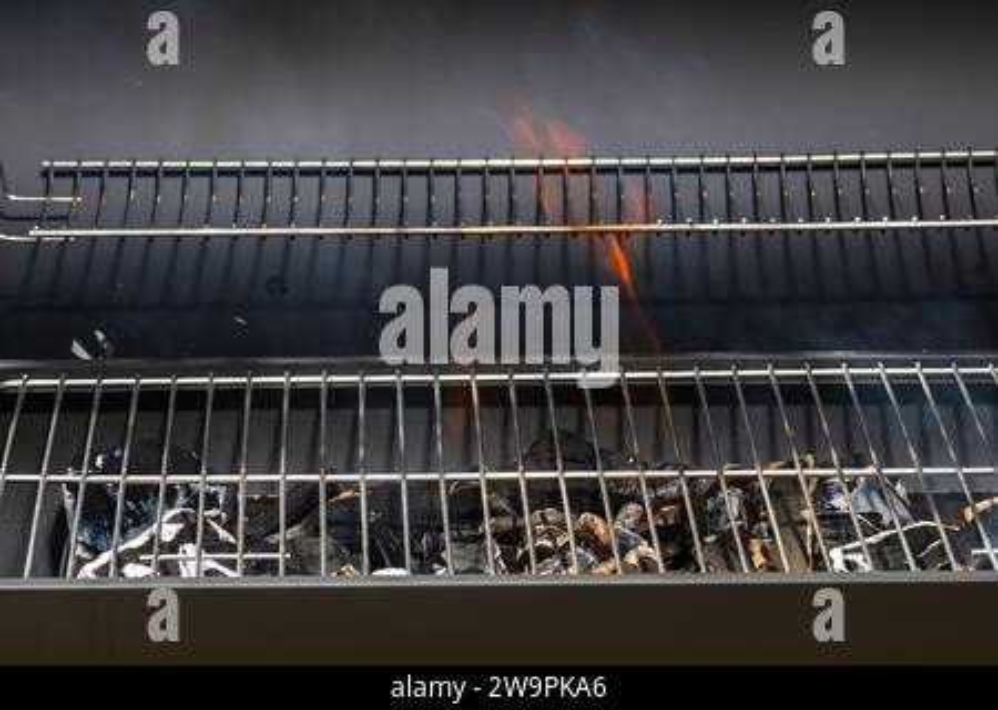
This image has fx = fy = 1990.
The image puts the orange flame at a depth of 132 cm.
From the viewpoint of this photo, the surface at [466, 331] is 131 cm away.
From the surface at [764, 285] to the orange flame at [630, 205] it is 10 cm.
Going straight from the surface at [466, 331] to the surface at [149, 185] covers 23 cm.
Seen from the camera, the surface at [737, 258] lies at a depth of 132 cm.
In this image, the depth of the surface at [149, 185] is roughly 131 cm.
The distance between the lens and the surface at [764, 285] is 131 cm.
